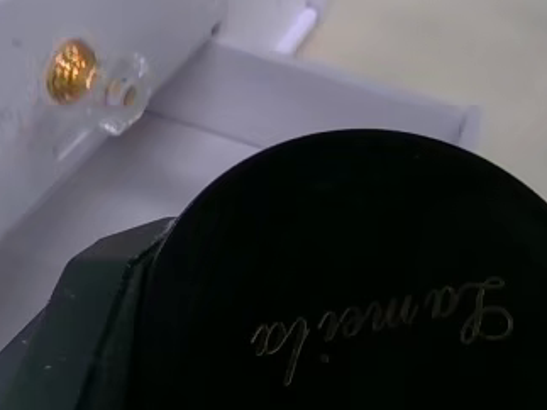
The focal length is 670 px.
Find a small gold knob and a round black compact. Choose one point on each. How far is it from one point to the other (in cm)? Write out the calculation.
Small gold knob: at (71, 68), depth ≈ 14.5 cm
Round black compact: at (381, 346), depth ≈ 7.0 cm
Difference in the image plane ≈ 7.2 cm
Depth difference = 14.5 - 7.0 = 7.5 cm
Straight-line distance = √(difference in the image plane² + depth difference²) = √(7.2² + 7.5²) = 10.4 cm
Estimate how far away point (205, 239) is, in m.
0.074
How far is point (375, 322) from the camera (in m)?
0.071
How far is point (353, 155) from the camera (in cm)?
7.7
